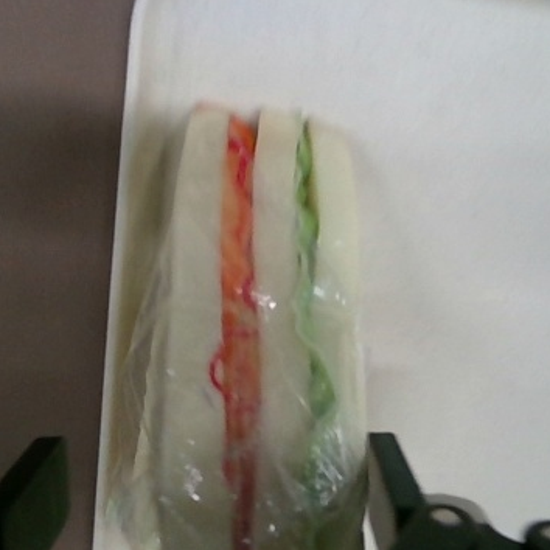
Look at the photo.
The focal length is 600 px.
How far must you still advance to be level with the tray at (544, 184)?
Approximately 1.5 inches.
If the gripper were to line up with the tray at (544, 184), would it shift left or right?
Right.
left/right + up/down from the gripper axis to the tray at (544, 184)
Right 3.5 inches; up 2.7 inches.
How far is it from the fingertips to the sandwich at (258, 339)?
Approximately 1.6 inches.
